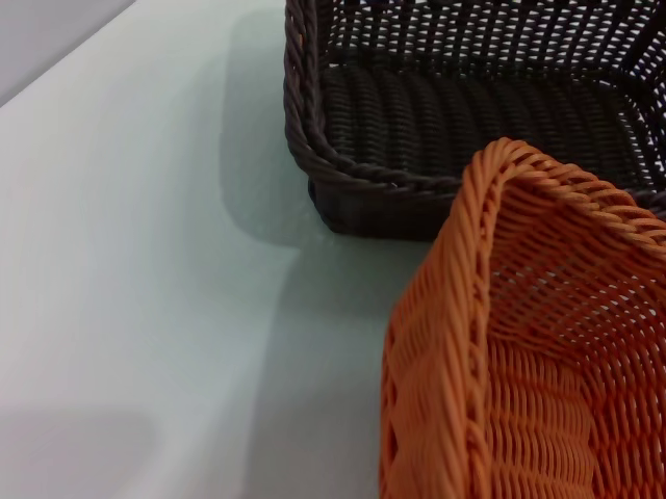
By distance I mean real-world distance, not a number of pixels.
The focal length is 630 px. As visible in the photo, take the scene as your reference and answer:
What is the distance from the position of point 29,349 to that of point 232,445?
111mm

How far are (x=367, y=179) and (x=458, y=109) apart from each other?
0.191 metres

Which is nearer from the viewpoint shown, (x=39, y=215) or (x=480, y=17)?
(x=39, y=215)

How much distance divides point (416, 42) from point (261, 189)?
0.636ft

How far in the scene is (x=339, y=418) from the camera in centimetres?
32.2

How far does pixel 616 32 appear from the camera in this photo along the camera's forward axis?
0.502 m

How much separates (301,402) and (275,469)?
0.035m

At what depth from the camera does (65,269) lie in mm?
344

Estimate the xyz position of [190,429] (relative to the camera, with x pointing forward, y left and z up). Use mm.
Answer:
(308, 65, -86)

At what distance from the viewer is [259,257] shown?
36.7cm

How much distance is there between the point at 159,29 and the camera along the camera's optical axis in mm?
459

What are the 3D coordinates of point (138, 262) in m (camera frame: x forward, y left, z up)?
(0.354, 0.104, -0.006)

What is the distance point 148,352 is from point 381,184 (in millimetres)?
147

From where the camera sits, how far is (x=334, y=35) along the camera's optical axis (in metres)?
0.481

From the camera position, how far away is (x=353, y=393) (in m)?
0.330

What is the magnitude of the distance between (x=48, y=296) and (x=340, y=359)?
0.157 meters

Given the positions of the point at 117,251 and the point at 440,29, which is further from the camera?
the point at 440,29

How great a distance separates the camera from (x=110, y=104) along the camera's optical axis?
0.412 meters

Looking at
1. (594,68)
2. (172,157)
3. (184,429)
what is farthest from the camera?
(594,68)

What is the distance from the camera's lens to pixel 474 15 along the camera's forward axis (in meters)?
0.485

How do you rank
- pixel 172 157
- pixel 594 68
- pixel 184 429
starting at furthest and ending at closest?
pixel 594 68 → pixel 172 157 → pixel 184 429

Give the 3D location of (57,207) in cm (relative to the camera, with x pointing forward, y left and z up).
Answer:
(36.5, 15.3, 2.6)

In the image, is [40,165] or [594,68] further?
[594,68]
